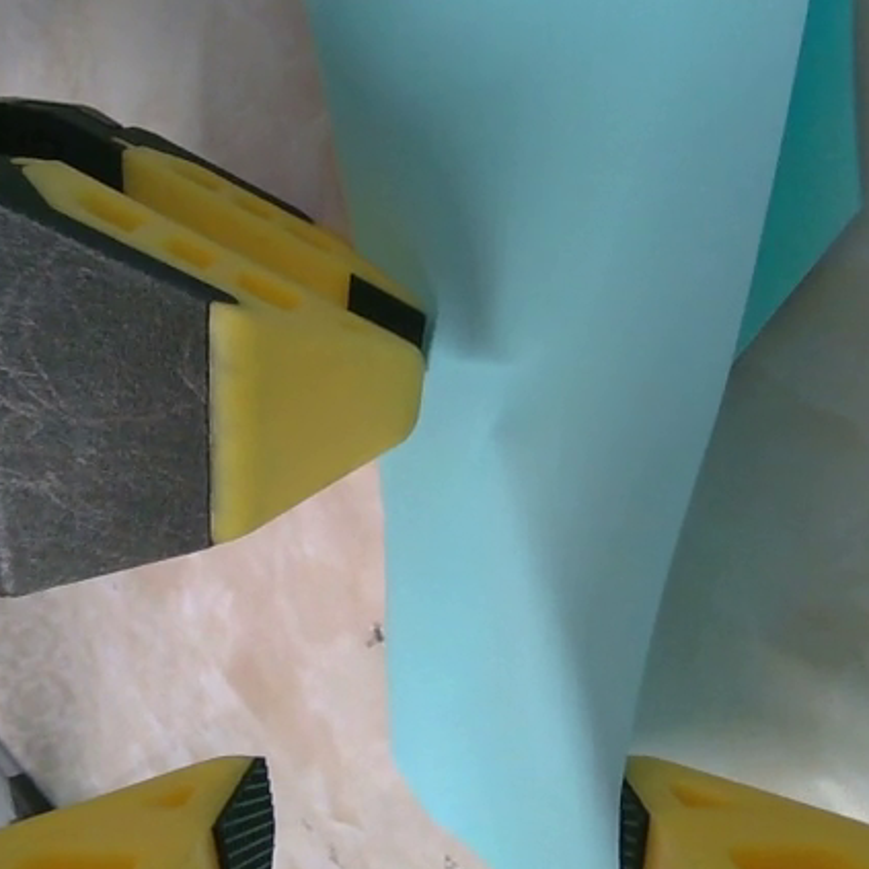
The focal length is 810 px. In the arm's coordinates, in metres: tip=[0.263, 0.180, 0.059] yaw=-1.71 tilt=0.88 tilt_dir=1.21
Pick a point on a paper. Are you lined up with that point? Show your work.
Paper: at (559, 153)
Where the gripper would land if lowered vertically: (681, 660)
Error right in the image: about -0.025 m
Error up in the image: about 0.074 m
Image right, in the arm's axes = (cos(yaw), sin(yaw)) = (cos(-1.71), sin(-1.71)) = (-0.139, -0.990)
Image up, in the arm's axes = (-sin(yaw), cos(yaw)) = (0.990, -0.139)
Move = error right * image right + error up * image up = -0.025 * (-0.139, -0.990) + 0.074 * (0.990, -0.139) = (0.077, 0.014) m
Goal = tip + move = (0.263, 0.180) + (0.077, 0.014) = (0.340, 0.194) m
Length of the move = sqrt(0.077^2 + 0.014^2) = 0.078 m
Lined up (within 0.02 m)? 0.078 >= 0.02, so no
